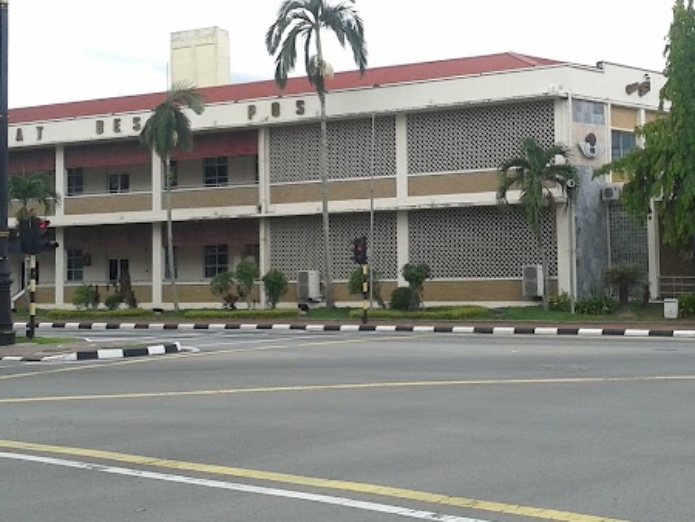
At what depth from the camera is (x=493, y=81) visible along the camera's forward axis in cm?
4118

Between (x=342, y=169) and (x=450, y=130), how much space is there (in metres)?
5.17

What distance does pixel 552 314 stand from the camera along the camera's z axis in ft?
125

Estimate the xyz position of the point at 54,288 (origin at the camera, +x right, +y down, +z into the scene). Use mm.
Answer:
(-13569, 1224, 55381)

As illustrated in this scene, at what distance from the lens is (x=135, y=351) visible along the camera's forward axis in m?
26.5

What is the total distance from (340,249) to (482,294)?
6933 mm

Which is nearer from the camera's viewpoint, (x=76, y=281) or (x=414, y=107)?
(x=414, y=107)

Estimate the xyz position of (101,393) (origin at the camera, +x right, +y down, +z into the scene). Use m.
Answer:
(-3.65, 1.95, 17.78)

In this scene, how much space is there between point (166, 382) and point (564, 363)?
688 cm

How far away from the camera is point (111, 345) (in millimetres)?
27628

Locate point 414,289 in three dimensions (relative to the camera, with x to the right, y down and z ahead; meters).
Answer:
(2.43, 1.03, 42.42)

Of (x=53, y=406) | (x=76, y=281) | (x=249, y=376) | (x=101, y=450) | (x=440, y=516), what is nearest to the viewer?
(x=440, y=516)

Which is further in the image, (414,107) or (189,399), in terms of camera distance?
(414,107)

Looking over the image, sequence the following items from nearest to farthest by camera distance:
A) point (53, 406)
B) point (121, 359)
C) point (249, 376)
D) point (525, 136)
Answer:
1. point (53, 406)
2. point (249, 376)
3. point (121, 359)
4. point (525, 136)

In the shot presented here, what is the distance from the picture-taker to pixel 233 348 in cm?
2763

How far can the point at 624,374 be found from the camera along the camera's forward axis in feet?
59.8

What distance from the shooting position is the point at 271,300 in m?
47.0

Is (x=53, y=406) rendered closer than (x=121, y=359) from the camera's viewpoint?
Yes

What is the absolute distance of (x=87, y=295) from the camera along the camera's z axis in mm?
51873

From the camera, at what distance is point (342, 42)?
4141 centimetres

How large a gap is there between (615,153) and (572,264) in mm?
5065

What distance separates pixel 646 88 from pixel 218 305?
1981 cm

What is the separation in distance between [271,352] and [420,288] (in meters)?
17.9
